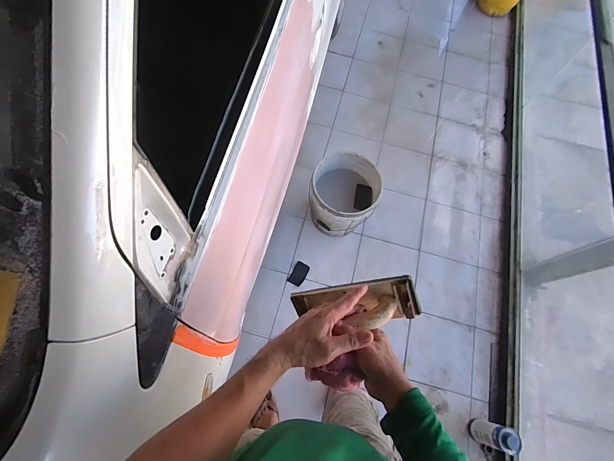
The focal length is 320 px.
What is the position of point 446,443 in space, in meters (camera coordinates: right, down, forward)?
(0.175, 0.268, 0.397)

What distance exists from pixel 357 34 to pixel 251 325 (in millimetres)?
2086

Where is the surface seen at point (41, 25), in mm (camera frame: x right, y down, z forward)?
(-270, -209, 322)

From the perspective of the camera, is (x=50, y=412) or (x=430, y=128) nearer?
(x=50, y=412)

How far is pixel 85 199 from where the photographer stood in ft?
1.17

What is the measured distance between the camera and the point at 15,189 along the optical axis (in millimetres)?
345

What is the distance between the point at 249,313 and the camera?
1.56 m

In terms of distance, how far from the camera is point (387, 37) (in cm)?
230.6

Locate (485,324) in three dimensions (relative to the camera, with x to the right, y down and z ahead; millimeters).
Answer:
(847, 450, 1506)

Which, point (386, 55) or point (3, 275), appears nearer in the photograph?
point (3, 275)

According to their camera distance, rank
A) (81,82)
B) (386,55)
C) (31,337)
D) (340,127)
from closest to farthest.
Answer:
(81,82), (31,337), (340,127), (386,55)

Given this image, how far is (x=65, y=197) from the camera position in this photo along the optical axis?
13.65 inches

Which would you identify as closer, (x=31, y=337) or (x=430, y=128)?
(x=31, y=337)

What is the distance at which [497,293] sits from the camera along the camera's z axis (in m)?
1.57

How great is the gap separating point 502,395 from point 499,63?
2.24m

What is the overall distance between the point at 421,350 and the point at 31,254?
1469 millimetres

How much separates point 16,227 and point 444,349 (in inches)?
59.81

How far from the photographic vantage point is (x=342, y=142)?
1888 mm

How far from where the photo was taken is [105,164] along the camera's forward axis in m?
0.37

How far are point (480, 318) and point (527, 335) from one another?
20.5 centimetres

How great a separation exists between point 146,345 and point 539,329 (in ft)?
5.63

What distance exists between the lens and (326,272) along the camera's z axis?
157.7cm

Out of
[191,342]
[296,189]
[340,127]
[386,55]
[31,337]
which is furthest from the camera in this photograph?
[386,55]
